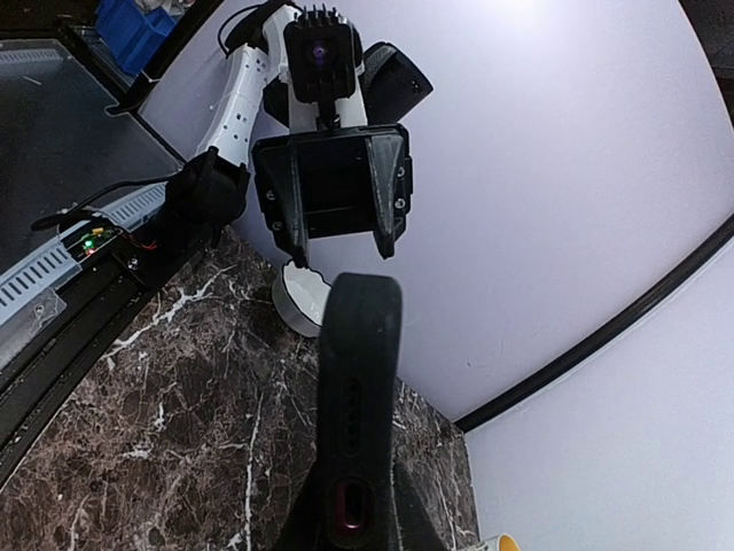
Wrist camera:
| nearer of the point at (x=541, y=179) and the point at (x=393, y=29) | The point at (x=393, y=29) |
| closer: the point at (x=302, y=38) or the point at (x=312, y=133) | The point at (x=302, y=38) |
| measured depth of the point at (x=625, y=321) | 749 mm |
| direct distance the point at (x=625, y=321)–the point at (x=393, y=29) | 776 mm |
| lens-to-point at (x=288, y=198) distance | 197 mm |
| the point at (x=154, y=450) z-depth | 308 mm |
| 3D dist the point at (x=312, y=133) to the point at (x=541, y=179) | 566 mm |
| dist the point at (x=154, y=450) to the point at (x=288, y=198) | 277 mm |
